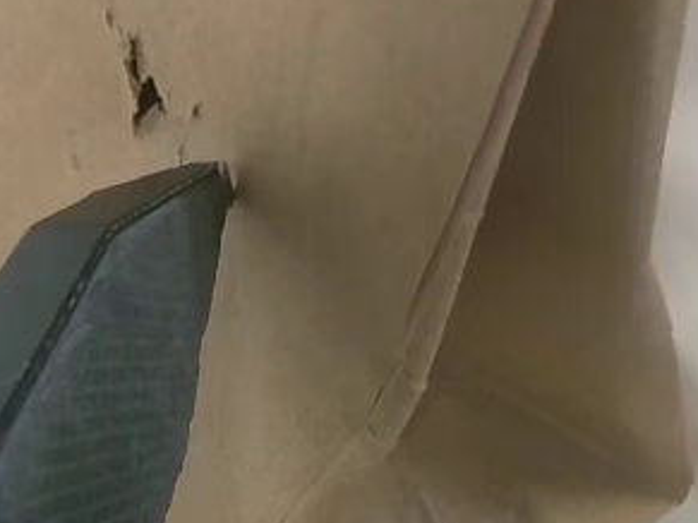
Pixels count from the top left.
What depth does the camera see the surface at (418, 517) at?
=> 5.2 inches
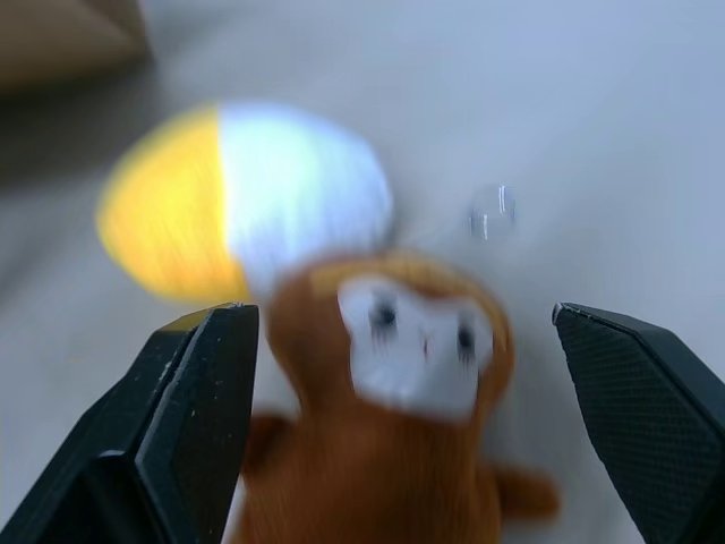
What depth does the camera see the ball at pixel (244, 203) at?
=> 5.3 inches
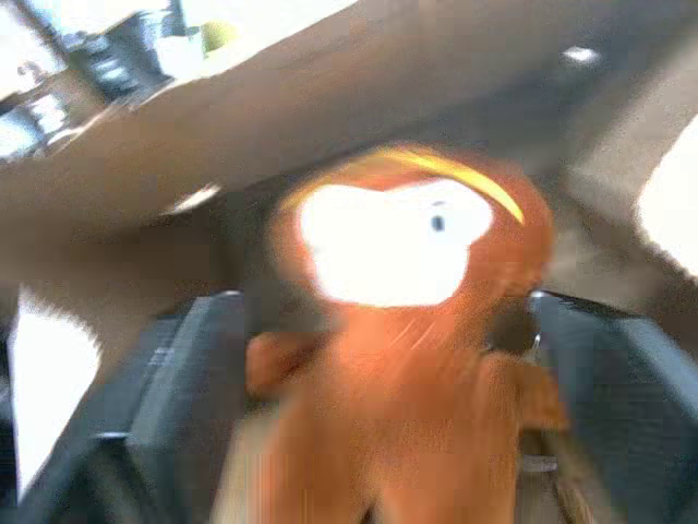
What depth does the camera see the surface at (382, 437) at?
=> 4.2 inches
